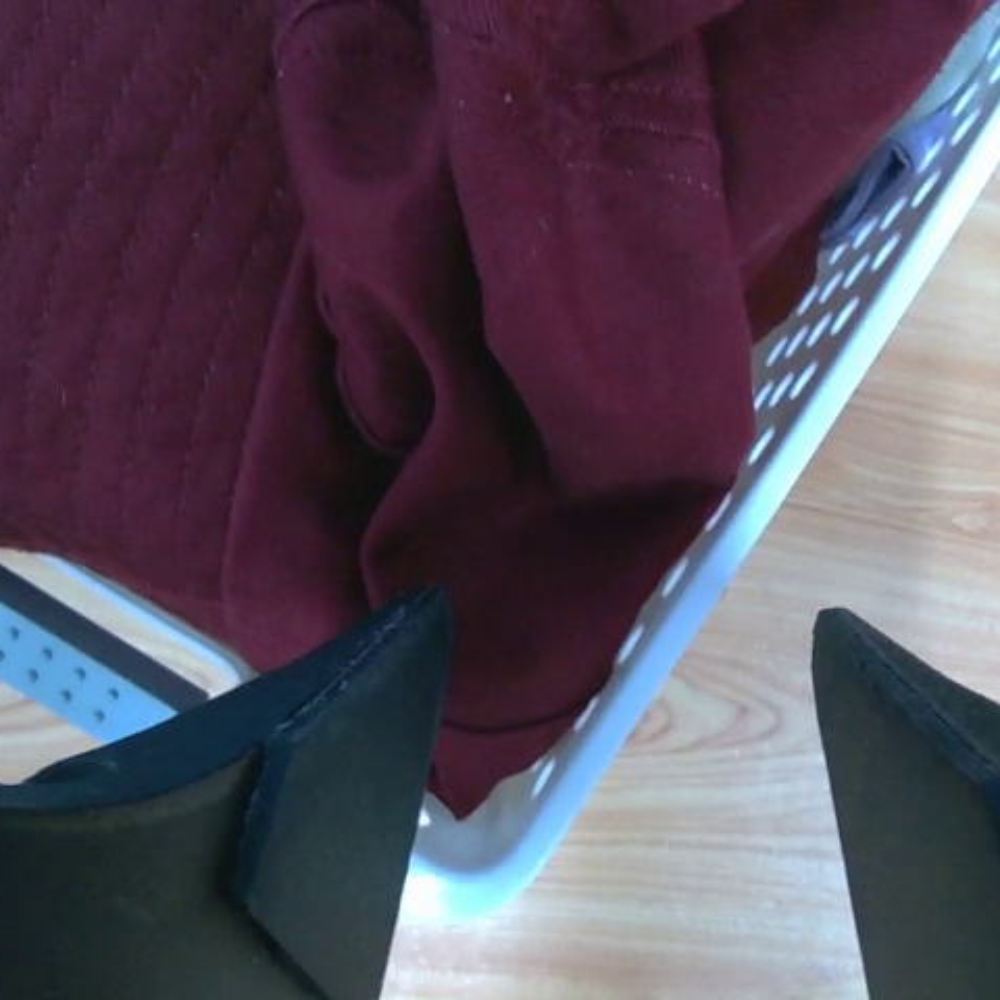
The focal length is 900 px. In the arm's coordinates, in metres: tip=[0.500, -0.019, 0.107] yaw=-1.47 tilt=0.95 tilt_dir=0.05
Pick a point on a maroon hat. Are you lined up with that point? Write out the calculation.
Maroon hat: pixel (455, 380)
Going straight down, the gripper lands at: (629, 619)
Gap right in the image ~ -0.025 m
Gap up in the image ~ 0.032 m
Image right, in the arm's axes = (cos(yaw), sin(yaw)) = (cos(-1.47), sin(-1.47)) = (0.101, -0.995)
Image up, in the arm's axes = (-sin(yaw), cos(yaw)) = (0.995, 0.101)
Move = gap right * image right + gap up * image up = -0.025 * (0.101, -0.995) + 0.032 * (0.995, 0.101) = (0.029, 0.028) m
New position = tip + move = (0.500, -0.019) + (0.029, 0.028) = (0.529, 0.009) m
Distance to move = sqrt(0.029**2 + 0.028**2) = 0.040 m
Lined up (within 0.02 m)? 0.040 >= 0.02, so no
